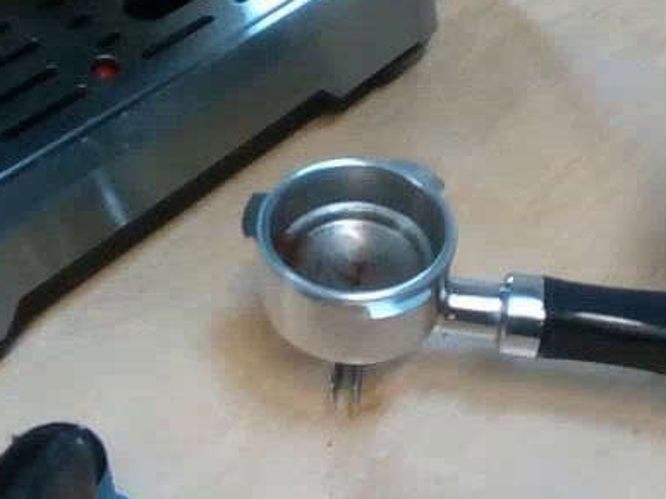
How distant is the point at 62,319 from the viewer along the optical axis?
1.195 ft

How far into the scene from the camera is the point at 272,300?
1.018ft

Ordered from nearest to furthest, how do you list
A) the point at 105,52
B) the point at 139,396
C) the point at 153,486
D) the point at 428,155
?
the point at 153,486
the point at 139,396
the point at 105,52
the point at 428,155

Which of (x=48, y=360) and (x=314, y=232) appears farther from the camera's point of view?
(x=48, y=360)

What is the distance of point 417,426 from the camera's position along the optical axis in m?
0.344

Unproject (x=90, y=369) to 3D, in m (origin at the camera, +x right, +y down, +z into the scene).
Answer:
(-0.081, 0.040, 0.351)

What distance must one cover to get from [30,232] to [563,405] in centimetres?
18.5

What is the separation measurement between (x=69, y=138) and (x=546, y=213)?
0.188m

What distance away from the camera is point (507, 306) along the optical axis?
318mm

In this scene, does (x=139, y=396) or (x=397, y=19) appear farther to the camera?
(x=397, y=19)

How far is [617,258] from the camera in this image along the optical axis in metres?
0.404

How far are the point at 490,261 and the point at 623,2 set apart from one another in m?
0.202

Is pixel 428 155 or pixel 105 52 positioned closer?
pixel 105 52

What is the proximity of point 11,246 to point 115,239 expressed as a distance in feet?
0.211

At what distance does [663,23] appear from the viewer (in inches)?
20.30

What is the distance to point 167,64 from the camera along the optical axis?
374mm

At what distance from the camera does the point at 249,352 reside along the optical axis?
360mm

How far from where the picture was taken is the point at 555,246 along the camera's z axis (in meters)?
0.406

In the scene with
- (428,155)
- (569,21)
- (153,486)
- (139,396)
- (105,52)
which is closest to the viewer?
(153,486)

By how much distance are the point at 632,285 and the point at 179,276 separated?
0.171m

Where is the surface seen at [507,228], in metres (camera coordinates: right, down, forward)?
(0.069, -0.008, 0.410)

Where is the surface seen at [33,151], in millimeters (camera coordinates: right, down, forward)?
(-96, -31, 339)

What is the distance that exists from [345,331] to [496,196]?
0.146 m
